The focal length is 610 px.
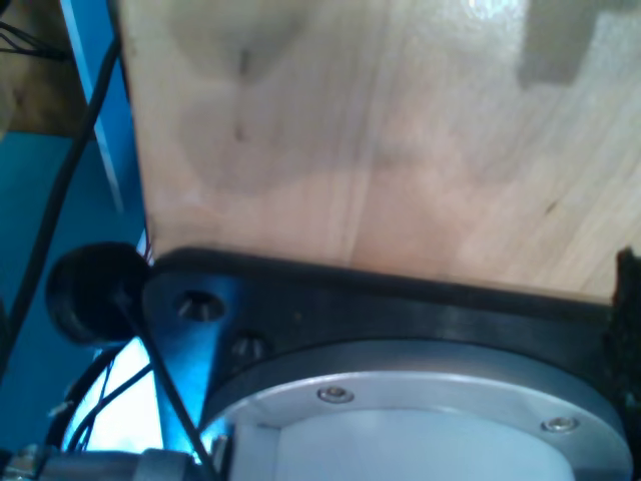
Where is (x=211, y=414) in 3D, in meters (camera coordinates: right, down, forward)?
(-0.026, 0.042, 0.152)

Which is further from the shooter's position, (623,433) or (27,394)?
(27,394)

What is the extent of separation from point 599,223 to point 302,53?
0.189 ft

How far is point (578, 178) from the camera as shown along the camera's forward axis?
0.315ft

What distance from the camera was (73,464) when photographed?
0.490 feet

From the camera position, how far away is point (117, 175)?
2.550 feet

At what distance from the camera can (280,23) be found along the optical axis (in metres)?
0.081

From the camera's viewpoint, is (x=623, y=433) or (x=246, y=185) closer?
(x=246, y=185)

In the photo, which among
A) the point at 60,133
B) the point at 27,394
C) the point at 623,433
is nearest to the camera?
the point at 623,433

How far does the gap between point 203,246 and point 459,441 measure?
0.235ft

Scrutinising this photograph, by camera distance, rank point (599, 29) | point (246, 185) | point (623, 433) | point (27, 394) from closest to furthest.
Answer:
point (599, 29) → point (246, 185) → point (623, 433) → point (27, 394)

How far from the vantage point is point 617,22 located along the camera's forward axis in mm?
78

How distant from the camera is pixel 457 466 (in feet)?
0.434

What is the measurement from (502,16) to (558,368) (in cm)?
8.5

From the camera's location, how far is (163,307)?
12.1cm

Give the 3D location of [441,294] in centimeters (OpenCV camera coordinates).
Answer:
(2.3, 0.9, 11.6)

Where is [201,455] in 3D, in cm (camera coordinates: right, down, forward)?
(-2.7, 4.8, 14.0)

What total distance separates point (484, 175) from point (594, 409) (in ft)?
0.249

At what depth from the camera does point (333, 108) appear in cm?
9.0

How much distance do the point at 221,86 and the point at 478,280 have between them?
6.0cm

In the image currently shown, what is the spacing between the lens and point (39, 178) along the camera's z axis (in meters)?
0.826

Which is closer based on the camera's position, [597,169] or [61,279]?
[597,169]

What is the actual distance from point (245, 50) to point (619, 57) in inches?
1.95
